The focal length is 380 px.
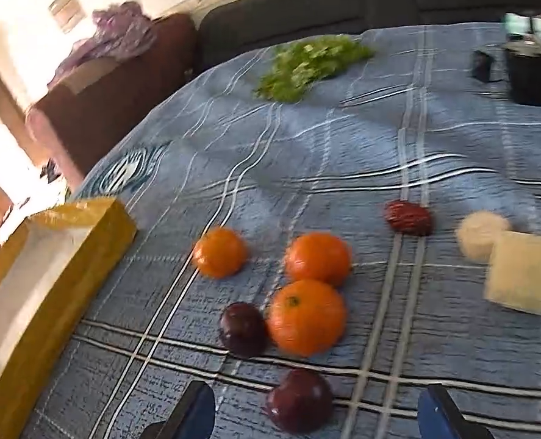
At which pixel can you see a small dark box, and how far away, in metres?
(532,74), 0.252 metres

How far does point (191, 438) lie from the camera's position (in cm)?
8.6

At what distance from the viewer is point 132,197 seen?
1.392ft

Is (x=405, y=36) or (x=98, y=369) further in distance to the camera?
(x=405, y=36)

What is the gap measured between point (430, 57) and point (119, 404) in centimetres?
49.3

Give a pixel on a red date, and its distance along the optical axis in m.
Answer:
(409, 217), 0.207 m

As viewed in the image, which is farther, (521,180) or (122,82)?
(122,82)

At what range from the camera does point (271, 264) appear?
240 millimetres

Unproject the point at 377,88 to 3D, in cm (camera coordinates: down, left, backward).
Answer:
(-14.8, -11.2, -38.4)

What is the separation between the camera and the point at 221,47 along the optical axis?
5.210 feet

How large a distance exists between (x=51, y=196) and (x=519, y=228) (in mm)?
2380

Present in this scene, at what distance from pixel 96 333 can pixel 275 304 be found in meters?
0.170

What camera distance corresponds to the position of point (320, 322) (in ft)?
0.539

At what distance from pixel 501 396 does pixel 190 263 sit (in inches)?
8.82

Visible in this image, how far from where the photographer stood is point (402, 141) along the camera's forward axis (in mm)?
259

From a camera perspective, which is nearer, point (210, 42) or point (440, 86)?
point (440, 86)

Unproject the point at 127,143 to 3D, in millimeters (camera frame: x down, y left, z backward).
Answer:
(-130, 232, -573)

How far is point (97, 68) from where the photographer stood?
1.346 metres

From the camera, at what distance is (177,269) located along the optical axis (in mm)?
278
